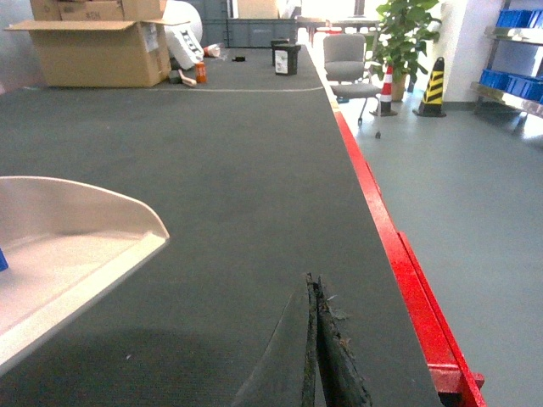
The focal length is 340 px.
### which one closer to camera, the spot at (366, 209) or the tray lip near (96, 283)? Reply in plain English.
The tray lip near (96, 283) is nearer.

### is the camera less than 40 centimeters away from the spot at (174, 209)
no

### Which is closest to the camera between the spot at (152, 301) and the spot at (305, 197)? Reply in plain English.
It looks like the spot at (152, 301) is nearer.

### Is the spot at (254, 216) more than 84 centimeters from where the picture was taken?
no

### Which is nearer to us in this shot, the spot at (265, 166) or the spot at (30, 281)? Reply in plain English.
Closer: the spot at (30, 281)

